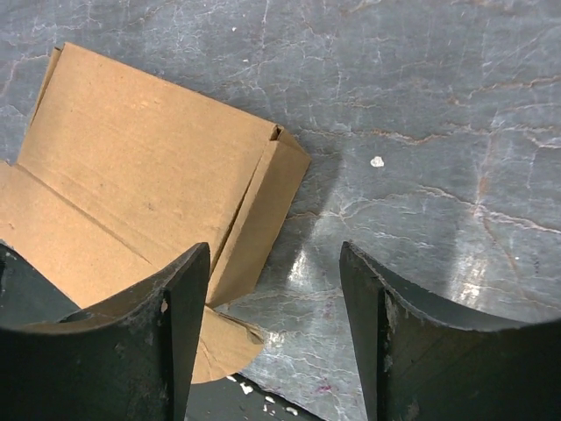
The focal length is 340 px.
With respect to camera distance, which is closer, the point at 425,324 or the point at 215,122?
the point at 425,324

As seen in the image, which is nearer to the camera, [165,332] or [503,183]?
[165,332]

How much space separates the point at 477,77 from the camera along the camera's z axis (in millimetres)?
174

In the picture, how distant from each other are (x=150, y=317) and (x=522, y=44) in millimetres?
204

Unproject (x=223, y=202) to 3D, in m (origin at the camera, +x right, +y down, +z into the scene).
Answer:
(-0.027, -0.004, 0.165)

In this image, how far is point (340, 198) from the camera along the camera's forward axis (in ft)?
0.652

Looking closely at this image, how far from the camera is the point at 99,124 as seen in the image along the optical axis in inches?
7.98

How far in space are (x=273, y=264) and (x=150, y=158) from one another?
0.095 metres

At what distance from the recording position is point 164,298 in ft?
0.294

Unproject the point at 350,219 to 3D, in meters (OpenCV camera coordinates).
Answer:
(0.041, 0.005, 0.196)

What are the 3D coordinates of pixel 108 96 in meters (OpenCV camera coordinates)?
(-0.102, -0.068, 0.202)

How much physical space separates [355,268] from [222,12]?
21.0 cm

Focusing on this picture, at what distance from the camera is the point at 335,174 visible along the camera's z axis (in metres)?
0.201

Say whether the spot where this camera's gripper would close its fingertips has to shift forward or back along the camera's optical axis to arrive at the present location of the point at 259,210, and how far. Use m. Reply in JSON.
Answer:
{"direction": "forward", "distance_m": 0.021}

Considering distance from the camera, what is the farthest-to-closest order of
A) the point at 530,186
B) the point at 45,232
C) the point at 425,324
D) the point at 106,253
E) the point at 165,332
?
the point at 45,232 > the point at 106,253 > the point at 530,186 > the point at 165,332 > the point at 425,324

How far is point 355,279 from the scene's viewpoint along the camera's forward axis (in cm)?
11.7

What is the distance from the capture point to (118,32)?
277 mm

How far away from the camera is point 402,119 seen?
188mm

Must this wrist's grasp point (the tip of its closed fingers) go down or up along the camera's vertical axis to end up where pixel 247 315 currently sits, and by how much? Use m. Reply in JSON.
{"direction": "down", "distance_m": 0.048}

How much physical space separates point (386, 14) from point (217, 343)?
0.662ft

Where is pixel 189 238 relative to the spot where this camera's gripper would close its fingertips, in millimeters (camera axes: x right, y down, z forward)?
(-42, -5, 22)

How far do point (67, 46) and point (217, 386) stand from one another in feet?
0.799

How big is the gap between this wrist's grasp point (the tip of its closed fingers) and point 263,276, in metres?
0.070

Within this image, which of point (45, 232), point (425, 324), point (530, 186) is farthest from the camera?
point (45, 232)

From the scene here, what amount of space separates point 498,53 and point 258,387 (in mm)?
230

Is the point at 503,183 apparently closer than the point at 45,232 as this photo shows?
Yes

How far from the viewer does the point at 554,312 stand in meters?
0.157
